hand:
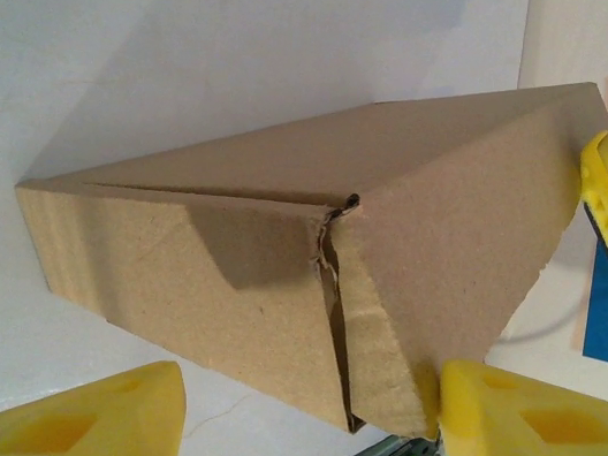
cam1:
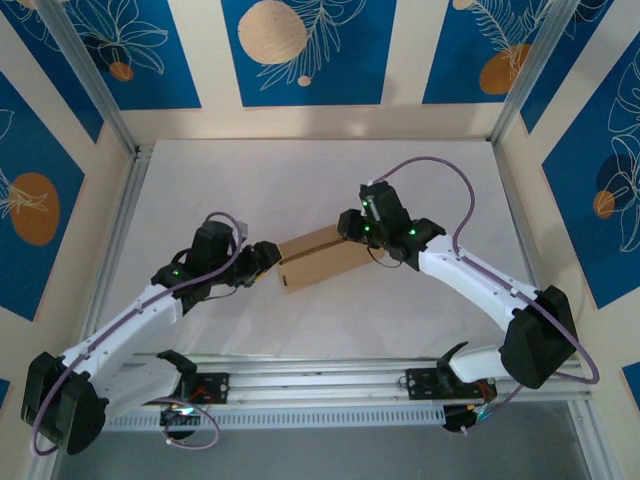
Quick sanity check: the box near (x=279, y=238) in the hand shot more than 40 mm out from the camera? Yes.
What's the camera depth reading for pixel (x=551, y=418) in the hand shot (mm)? About 72 mm.
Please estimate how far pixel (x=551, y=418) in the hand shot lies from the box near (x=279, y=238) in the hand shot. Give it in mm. About 56 mm.
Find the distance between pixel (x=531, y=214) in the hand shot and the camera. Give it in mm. About 156 mm.
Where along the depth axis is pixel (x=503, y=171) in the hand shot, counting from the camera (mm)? About 141 mm.
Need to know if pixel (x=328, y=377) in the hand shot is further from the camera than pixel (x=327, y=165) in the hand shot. No.
